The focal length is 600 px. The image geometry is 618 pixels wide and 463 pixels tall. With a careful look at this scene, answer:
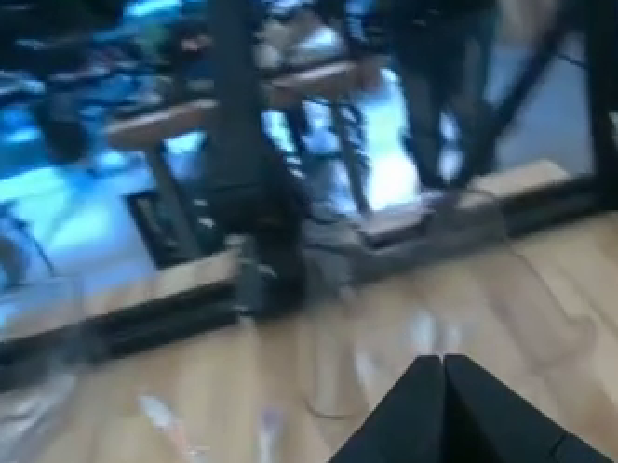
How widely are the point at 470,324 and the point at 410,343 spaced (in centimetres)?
5.5

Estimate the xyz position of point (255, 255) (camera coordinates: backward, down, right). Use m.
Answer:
(-0.645, 0.026, -0.053)

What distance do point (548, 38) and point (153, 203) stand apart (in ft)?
7.05

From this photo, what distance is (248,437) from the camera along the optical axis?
0.48 metres

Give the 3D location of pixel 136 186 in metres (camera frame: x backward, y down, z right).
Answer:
(-2.561, -0.175, -0.679)

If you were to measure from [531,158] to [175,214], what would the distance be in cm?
146.7

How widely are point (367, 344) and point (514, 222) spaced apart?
0.22 meters

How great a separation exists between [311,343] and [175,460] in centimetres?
15.8

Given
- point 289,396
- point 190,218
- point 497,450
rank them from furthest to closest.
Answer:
point 190,218, point 289,396, point 497,450

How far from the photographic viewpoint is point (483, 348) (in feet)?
1.58

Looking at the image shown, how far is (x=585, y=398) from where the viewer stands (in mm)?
399

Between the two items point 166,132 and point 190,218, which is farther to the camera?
point 190,218

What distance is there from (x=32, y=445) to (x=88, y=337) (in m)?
0.14

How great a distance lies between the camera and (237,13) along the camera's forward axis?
1.952ft

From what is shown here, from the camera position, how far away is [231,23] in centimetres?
59.8

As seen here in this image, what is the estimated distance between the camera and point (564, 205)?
2.047 ft

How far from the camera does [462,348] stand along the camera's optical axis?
1.612ft

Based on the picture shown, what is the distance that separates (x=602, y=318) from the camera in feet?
1.54

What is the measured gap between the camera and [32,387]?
2.121ft

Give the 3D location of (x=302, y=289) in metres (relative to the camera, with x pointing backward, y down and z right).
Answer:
(-0.640, 0.061, -0.005)

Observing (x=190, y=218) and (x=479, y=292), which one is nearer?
(x=479, y=292)

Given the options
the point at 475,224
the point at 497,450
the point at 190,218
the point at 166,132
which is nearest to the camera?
the point at 497,450

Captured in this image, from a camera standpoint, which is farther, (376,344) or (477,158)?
(477,158)
